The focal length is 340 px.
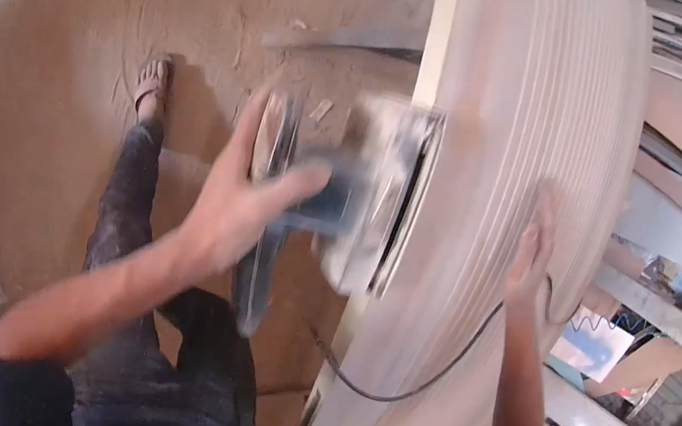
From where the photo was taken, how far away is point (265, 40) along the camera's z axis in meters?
0.855

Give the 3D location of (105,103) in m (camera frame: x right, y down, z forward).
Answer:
(-0.649, -0.295, 0.738)

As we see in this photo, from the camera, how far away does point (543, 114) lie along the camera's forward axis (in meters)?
0.363

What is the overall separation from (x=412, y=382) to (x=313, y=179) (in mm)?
388

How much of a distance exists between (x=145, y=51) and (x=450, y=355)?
3.245 ft

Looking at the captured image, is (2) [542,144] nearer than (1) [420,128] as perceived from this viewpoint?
No

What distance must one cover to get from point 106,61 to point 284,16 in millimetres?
529

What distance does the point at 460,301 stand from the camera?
422mm

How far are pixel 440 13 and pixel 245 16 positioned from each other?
742mm

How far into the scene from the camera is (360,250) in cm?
29.5

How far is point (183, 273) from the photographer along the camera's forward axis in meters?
0.232

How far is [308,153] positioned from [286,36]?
78.1 centimetres

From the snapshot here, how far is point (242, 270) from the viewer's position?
0.289 meters

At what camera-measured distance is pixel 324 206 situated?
273 millimetres

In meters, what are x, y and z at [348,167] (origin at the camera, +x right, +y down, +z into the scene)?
(0.006, -0.036, 0.269)

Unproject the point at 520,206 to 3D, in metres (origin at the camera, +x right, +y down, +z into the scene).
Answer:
(0.239, -0.004, 0.405)

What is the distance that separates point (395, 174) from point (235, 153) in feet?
0.425

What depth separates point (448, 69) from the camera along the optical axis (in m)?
0.279

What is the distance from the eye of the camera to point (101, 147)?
787 mm
